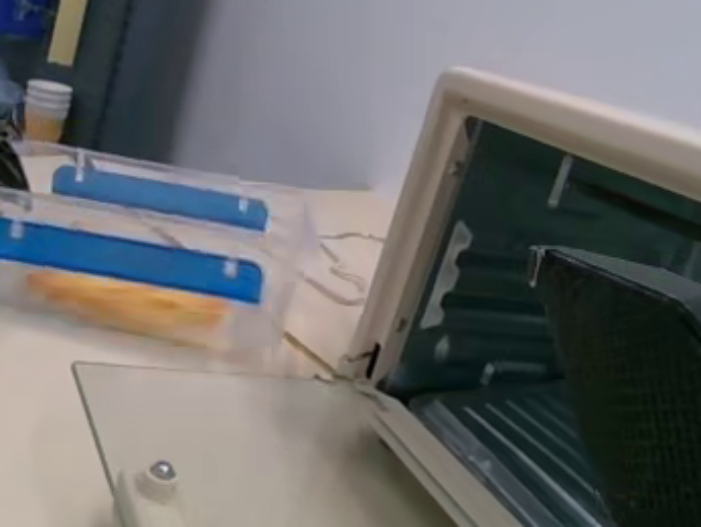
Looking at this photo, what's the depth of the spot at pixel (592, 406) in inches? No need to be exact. 4 in
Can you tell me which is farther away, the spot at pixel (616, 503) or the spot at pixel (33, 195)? The spot at pixel (33, 195)
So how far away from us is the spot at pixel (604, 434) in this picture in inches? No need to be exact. 4 in
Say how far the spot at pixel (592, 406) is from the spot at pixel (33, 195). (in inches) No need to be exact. 15 in
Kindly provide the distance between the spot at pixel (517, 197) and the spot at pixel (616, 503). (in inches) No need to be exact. 12 in
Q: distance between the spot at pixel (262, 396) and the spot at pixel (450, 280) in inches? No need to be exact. 5 in
